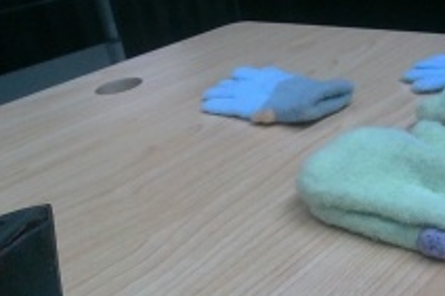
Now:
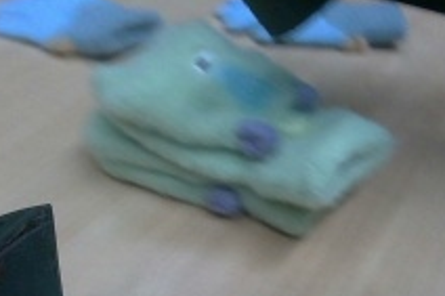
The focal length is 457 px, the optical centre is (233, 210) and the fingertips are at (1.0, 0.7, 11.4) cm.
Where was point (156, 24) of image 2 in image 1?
[350, 92]
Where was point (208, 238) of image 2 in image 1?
[424, 280]
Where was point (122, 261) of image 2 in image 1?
out of view
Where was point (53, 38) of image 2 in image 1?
[259, 112]
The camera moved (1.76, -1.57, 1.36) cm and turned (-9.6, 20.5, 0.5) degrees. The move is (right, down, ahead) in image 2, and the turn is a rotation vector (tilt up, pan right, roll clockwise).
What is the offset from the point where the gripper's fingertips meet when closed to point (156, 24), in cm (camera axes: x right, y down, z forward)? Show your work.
In image 1: (350, 92)
Lens distortion: small
Without the rotation = (350, 92) rotated by (9.6, -20.5, -0.5) degrees = (184, 9)
Parallax in x = 184 - 156 = 28 px
Pixels from centre = 184 - 233 = -49 px
Depth = (focal length × move right - pixels from centre × move ahead) / parallax = (457 × 1.76 - (-49) × 1.36) / 28 = (804.32 - (-66.64)) / 28 = 870.96 / 28 = 31.1 cm
Right of the camera ≈ -5.3 cm
Down from the camera ≈ -12.8 cm
Offset = (right, down, depth) - fingertips = (-5.3, -12.8, 31.1) - (1.0, 0.7, 11.4) = (-6.3, -13.5, 19.7) cm
Between the fingers? no
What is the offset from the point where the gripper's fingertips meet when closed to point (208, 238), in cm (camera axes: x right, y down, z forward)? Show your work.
In image 1: (424, 280)
Lens distortion: small
Without the rotation = (424, 280) rotated by (9.6, -20.5, -0.5) degrees = (249, 199)
Parallax in x = 249 - 208 = 41 px
Pixels from centre = 249 - 233 = 16 px
Depth = (focal length × move right - pixels from centre × move ahead) / parallax = (457 × 1.76 - 16 × 1.36) / 41 = (804.32 - 21.76) / 41 = 782.56 / 41 = 19.1 cm
Right of the camera = (x - centre x) × depth / focal length = (208 - 233) × 19.1 / 457 = -1.0 cm
Down from the camera = (y - centre y) × depth / focal length = (238 - 210) × 19.1 / 457 = 1.2 cm
Offset = (right, down, depth) - fingertips = (-1.0, 1.2, 19.1) - (1.0, 0.7, 11.4) = (-2.0, 0.5, 7.7) cm
Between the fingers? no
